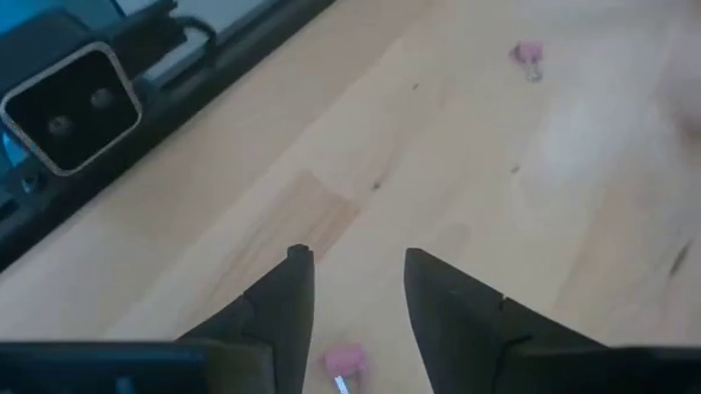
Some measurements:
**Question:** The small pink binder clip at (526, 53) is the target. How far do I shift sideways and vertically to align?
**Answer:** right by 0.113 m and up by 0.065 m

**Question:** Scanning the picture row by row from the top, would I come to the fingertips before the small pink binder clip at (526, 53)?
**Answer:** no

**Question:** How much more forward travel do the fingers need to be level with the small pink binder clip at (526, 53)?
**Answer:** 0.158 m

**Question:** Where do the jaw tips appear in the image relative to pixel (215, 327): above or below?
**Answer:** above

